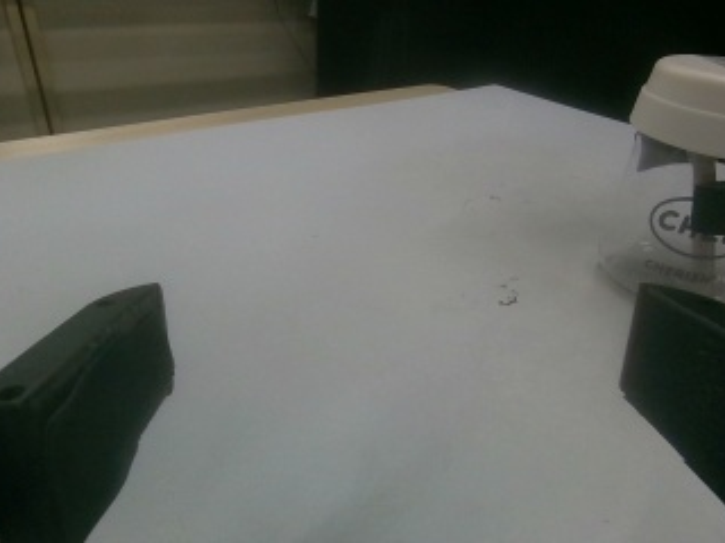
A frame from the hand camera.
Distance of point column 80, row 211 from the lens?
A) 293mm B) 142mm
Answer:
A) 293mm
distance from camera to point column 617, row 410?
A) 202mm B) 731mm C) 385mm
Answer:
A) 202mm
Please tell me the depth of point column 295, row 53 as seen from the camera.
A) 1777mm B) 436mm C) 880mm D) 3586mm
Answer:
A) 1777mm
